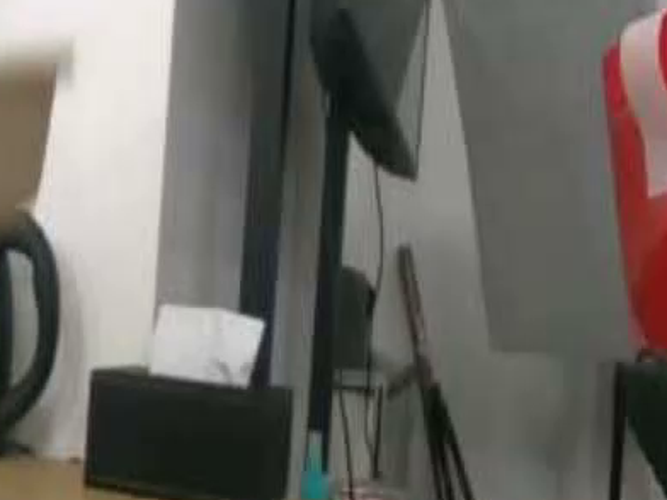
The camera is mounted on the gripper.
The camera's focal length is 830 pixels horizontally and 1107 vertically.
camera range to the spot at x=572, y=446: 2.97 metres.
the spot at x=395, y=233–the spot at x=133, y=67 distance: 2.20 metres.
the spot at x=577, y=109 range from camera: 1.69 metres.
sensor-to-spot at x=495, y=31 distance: 1.80 metres.
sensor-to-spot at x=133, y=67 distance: 0.95 metres.
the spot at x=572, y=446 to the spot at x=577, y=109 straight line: 1.50 metres.
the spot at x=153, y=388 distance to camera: 0.81 metres.
